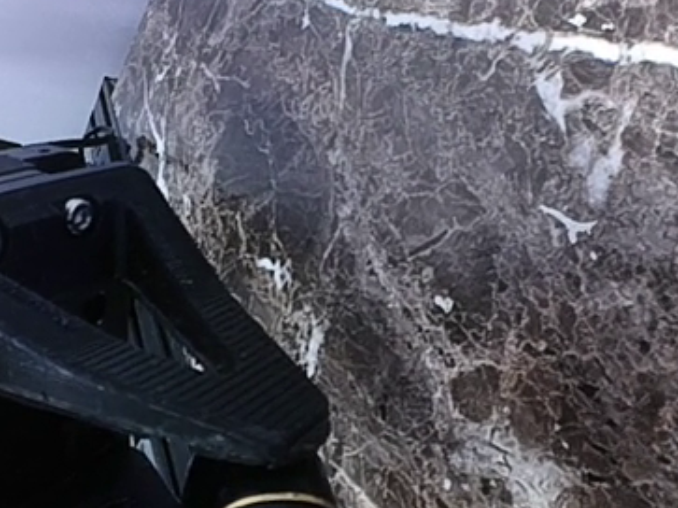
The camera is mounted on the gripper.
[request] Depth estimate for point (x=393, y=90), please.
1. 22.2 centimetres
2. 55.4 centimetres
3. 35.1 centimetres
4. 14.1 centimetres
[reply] 1. 22.2 centimetres
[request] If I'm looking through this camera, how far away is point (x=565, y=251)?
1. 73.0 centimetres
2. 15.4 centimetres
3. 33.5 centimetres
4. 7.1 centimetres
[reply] 2. 15.4 centimetres
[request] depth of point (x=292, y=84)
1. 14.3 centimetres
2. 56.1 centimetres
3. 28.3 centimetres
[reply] 3. 28.3 centimetres
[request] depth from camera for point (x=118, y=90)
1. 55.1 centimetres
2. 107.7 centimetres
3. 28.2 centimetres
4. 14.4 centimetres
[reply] 1. 55.1 centimetres
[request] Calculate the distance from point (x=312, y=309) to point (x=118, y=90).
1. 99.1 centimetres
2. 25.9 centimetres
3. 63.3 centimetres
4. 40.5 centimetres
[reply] 4. 40.5 centimetres
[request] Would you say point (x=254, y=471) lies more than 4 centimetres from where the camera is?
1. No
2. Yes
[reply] 2. Yes
